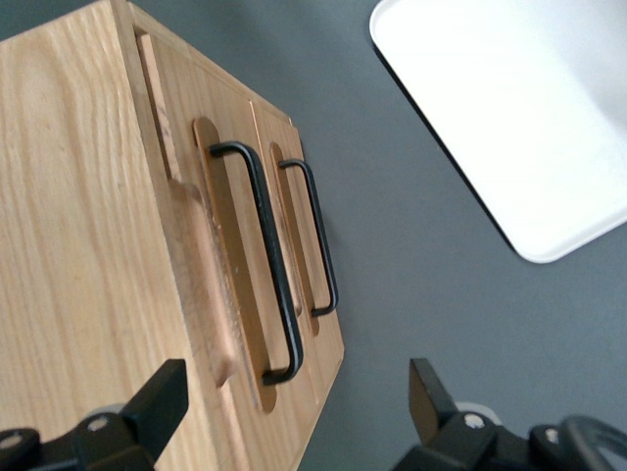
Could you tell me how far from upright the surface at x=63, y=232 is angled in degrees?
86
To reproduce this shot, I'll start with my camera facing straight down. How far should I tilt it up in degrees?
16
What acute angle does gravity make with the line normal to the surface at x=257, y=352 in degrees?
86
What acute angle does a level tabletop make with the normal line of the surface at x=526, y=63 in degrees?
90
